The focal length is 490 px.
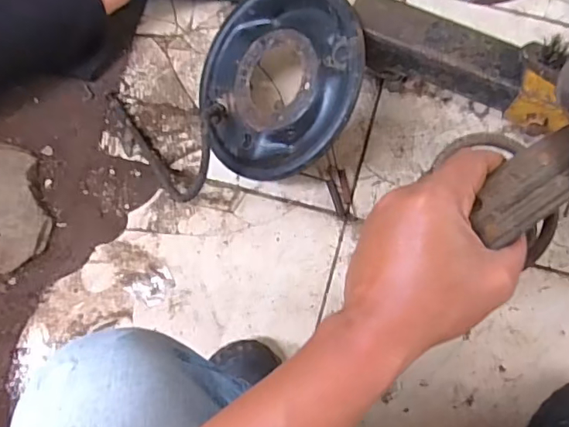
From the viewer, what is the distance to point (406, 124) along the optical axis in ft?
2.473

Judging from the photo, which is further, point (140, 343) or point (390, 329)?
point (140, 343)

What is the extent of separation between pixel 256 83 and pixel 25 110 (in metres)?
0.356

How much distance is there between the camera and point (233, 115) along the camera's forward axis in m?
0.727

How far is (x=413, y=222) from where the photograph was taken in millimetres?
243

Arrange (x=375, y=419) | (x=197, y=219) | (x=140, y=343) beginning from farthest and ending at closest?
(x=197, y=219)
(x=375, y=419)
(x=140, y=343)

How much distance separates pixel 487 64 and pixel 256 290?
0.434 m

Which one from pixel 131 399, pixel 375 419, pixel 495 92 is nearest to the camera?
pixel 131 399

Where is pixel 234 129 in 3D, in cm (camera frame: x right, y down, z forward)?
(-6.7, -11.7, 72.2)

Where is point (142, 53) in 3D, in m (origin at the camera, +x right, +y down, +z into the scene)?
(-0.218, -0.250, 0.828)

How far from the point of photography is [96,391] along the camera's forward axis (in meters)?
0.282

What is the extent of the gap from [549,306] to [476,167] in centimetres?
52.3

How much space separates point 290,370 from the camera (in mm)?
259

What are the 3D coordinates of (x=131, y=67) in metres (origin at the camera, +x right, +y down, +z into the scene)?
(-0.234, -0.226, 0.824)

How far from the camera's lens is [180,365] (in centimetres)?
32.0

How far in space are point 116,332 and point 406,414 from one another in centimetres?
47.1

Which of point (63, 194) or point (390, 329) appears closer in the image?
point (390, 329)

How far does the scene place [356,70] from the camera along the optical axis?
0.600 m

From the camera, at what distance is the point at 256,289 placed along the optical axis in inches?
28.43

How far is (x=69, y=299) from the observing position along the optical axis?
0.752 metres

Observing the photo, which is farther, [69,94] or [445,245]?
[69,94]

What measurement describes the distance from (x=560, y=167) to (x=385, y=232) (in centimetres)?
10.8

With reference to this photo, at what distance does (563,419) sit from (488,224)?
1.614 ft
